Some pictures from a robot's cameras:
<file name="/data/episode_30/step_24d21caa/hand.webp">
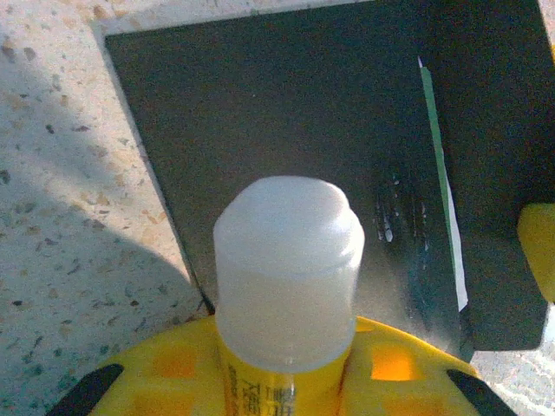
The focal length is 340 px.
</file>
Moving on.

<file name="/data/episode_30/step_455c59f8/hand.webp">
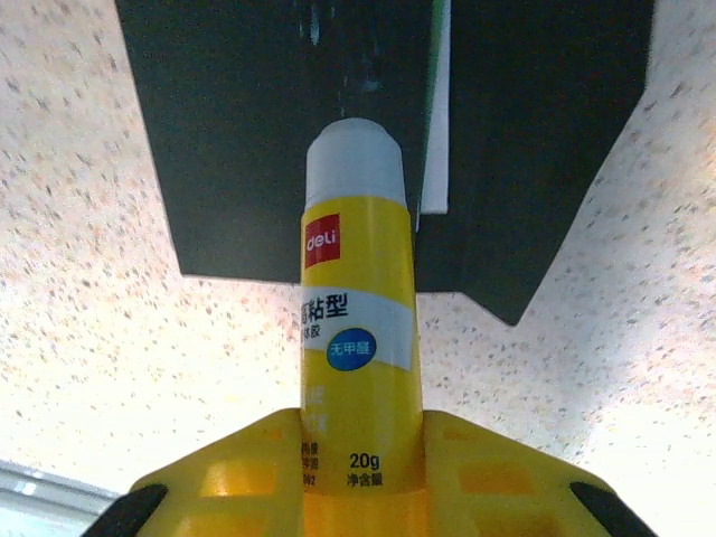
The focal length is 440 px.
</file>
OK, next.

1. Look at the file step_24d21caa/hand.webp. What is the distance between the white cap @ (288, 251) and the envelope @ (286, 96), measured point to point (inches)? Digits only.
2.6
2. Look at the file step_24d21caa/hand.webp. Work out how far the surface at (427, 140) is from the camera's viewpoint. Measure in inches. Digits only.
5.5
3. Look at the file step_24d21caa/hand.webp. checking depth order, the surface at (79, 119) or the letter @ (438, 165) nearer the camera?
surface at (79, 119)
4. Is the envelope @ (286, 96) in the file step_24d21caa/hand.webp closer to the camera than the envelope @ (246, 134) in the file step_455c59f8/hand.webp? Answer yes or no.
yes
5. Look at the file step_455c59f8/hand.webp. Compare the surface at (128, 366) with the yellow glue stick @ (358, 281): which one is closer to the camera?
yellow glue stick @ (358, 281)
